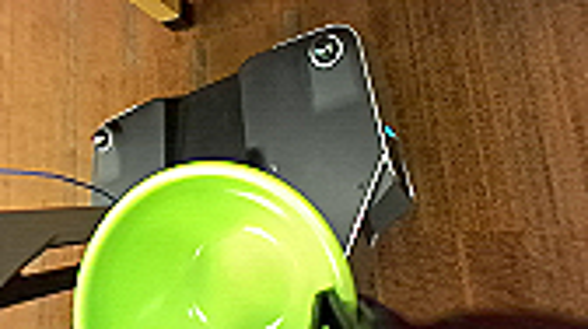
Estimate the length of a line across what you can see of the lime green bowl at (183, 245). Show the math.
True size ≈ 12.4 cm
Edge pixels: (89, 245), (337, 245)
Apparent size = 337 - 89 = 248 px
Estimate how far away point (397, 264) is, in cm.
70.5
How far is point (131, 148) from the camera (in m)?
0.671
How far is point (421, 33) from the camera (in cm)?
72.9
